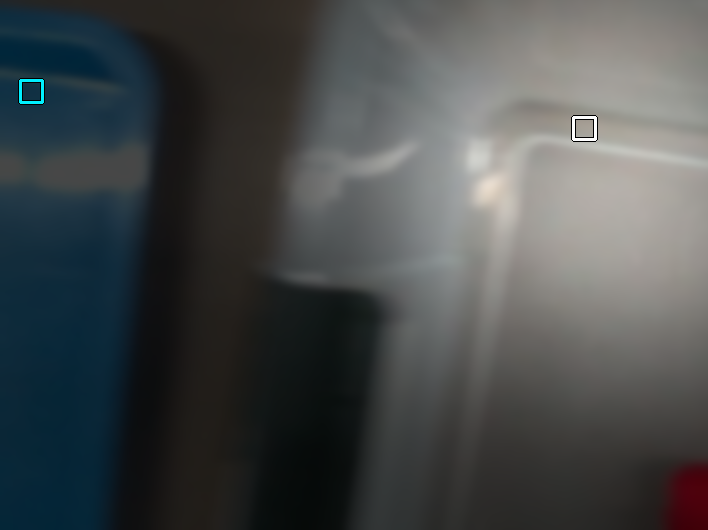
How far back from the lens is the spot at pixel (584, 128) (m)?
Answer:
Approximately 0.404 metres.
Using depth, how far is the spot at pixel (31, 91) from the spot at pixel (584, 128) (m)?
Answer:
Approximately 0.251 metres.
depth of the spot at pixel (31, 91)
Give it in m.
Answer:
Approximately 0.463 metres.
